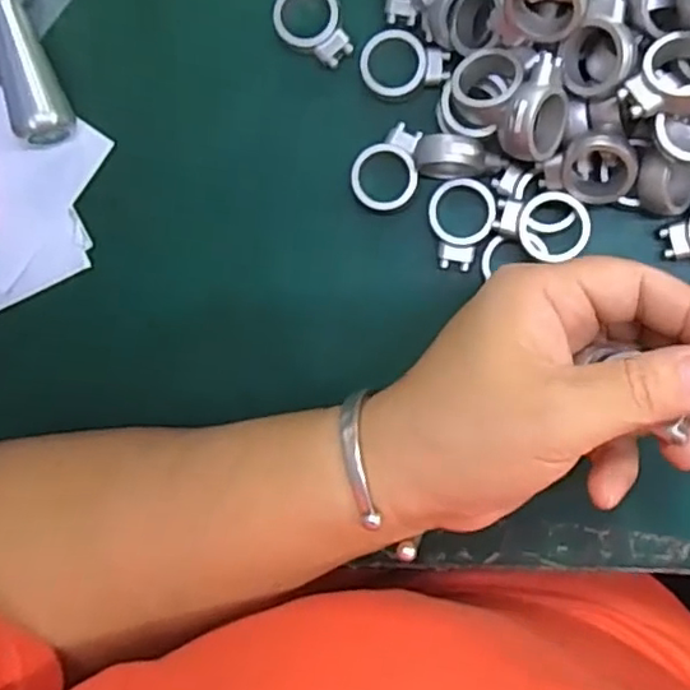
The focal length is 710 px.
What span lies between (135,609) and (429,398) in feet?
0.365

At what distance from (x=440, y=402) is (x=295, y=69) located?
0.496 ft

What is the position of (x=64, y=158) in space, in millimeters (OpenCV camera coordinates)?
(-110, -78, 300)

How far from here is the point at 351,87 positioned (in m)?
0.273

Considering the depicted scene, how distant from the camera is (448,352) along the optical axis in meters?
0.218

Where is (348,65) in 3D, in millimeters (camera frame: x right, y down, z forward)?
(3, -111, 272)

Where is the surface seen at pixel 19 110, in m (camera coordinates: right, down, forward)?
(-0.122, -0.093, 0.286)

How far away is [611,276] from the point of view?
0.208 meters

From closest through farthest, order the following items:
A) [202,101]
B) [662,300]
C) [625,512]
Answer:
[662,300]
[625,512]
[202,101]

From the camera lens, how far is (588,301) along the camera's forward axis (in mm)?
209

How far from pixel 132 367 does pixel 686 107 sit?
232 mm

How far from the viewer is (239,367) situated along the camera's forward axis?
0.974ft

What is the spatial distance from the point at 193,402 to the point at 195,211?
0.077 meters

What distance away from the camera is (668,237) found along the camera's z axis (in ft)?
0.807

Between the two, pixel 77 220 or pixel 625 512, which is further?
pixel 77 220

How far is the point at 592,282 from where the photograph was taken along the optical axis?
0.208 metres

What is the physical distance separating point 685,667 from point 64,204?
0.342 m

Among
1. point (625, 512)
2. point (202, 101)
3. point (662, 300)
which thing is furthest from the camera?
point (202, 101)

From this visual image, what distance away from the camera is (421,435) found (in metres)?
0.210

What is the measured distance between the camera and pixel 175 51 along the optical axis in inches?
11.46

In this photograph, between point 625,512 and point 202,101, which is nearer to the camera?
point 625,512

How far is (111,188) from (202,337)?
2.82 inches

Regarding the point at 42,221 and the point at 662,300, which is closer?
the point at 662,300
